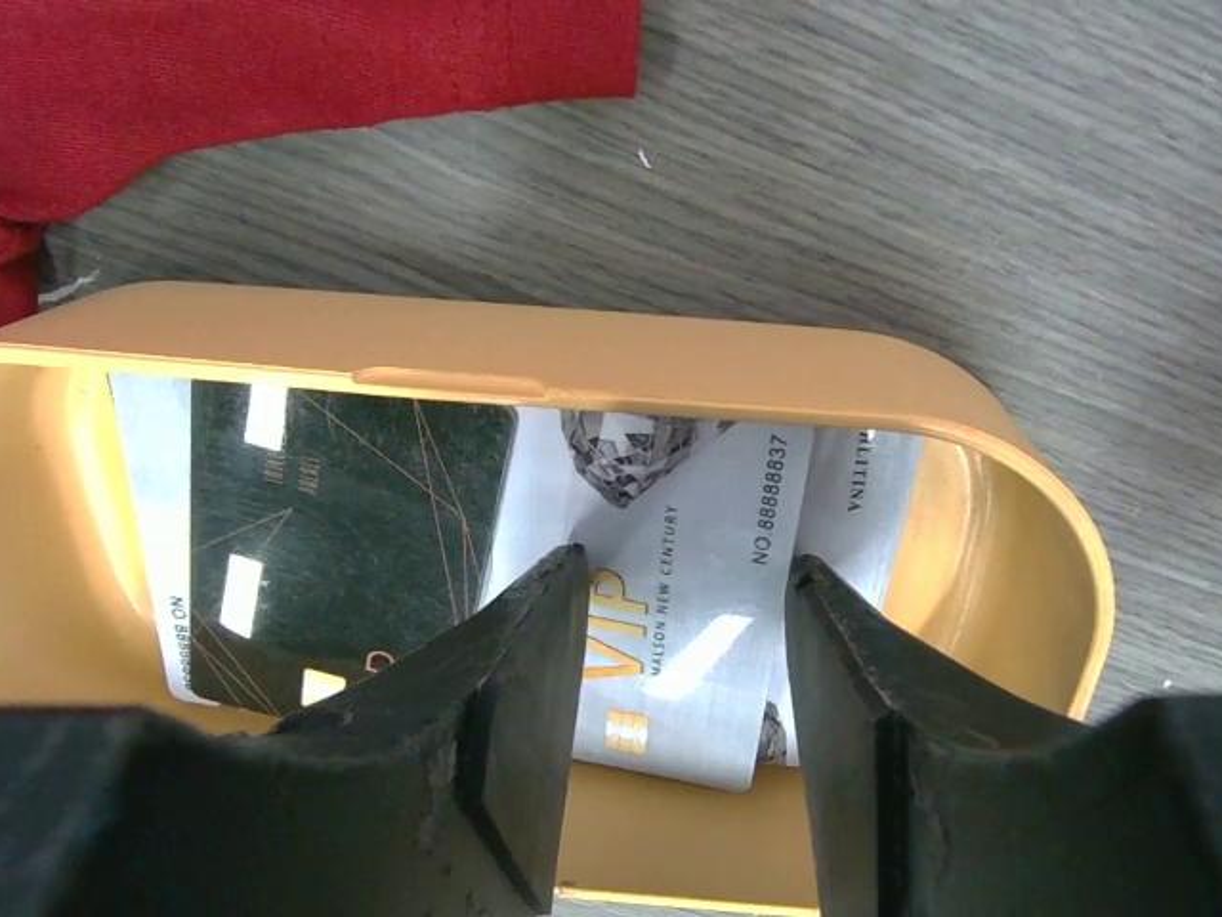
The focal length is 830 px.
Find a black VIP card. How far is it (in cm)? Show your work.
Pixel: (348, 482)
Opposite edges: (192, 544), (484, 564)
Span in pixels = √((484 - 192)² + (564 - 544)²) = 293 px
Actual span ≈ 5.6 cm
Depth = focal length · actual span / span in pixels = 830 · 5.6 / 293 = 15.9 cm
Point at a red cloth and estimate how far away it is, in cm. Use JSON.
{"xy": [60, 90], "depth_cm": 12.4}
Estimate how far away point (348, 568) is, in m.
0.154
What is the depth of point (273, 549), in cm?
15.4
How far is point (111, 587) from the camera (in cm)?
16.2
